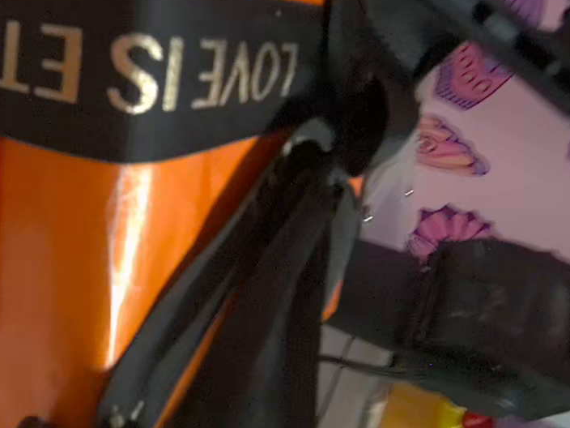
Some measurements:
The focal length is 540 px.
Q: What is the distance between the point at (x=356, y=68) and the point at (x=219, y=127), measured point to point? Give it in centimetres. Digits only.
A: 5.3
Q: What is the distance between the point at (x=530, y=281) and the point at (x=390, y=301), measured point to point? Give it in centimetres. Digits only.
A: 7.2
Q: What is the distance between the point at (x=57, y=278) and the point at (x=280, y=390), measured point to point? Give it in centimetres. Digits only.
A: 5.0
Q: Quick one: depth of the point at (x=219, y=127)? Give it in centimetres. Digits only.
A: 9.5
